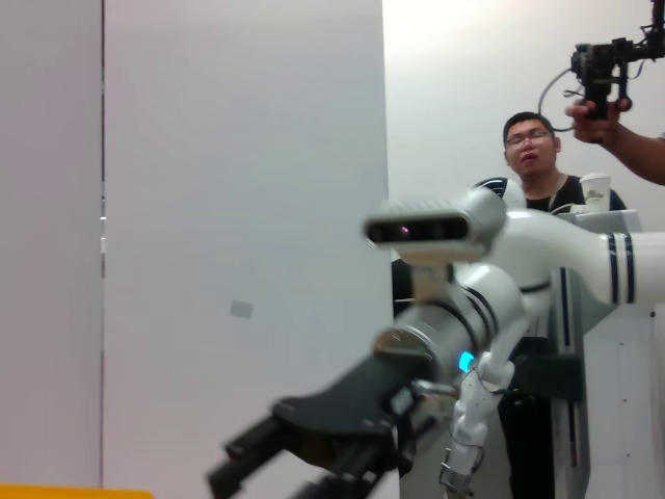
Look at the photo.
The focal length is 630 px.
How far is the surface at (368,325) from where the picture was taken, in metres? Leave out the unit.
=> 0.837
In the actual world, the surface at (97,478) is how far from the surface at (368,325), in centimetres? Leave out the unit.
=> 42.5
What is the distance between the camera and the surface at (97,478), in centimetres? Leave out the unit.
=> 87.1
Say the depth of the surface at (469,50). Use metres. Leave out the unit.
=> 2.717
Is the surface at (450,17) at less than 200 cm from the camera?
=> no
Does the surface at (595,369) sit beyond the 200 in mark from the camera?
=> no
